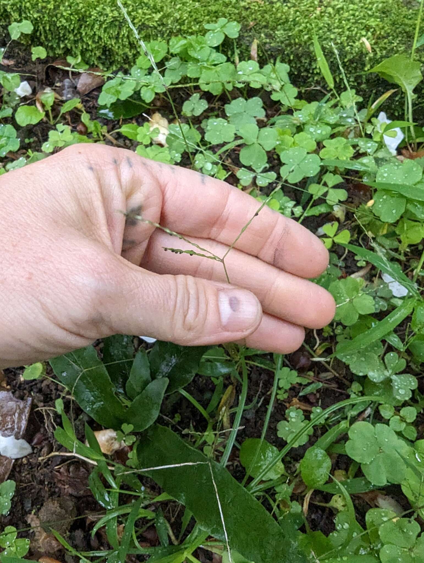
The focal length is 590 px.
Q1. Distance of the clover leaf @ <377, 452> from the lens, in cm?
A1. It's about 23.2 cm away.

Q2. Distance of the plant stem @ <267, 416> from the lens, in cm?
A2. It's about 24.7 cm away.

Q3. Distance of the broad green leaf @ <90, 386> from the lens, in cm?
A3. It's about 24.3 cm away.

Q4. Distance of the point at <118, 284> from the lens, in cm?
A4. It's about 19.6 cm away.

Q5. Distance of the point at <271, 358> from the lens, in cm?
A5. It's about 27.1 cm away.

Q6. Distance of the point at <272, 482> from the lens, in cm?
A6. It's about 24.0 cm away.

